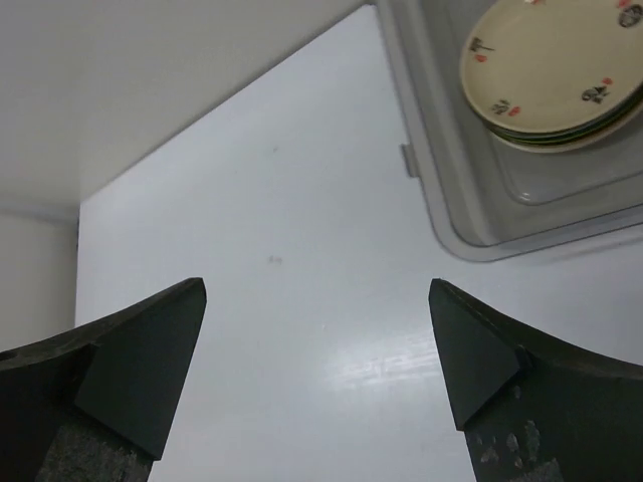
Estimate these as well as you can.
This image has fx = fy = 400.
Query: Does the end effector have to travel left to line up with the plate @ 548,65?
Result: no
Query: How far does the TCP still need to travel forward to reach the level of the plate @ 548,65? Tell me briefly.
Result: About 266 mm.
